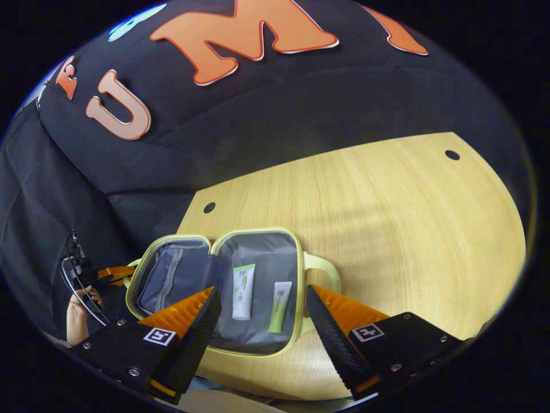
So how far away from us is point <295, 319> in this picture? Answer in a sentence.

Looking through the camera, point <295, 319> is about 0.238 m away.

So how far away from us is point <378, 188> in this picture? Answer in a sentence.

Looking through the camera, point <378, 188> is about 0.416 m away.

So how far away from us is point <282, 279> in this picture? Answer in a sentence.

Looking through the camera, point <282, 279> is about 0.340 m away.

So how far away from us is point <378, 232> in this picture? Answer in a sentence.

Looking through the camera, point <378, 232> is about 0.345 m away.

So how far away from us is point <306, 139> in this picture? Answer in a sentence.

Looking through the camera, point <306, 139> is about 0.514 m away.

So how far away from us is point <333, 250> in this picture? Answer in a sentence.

Looking through the camera, point <333, 250> is about 0.364 m away.

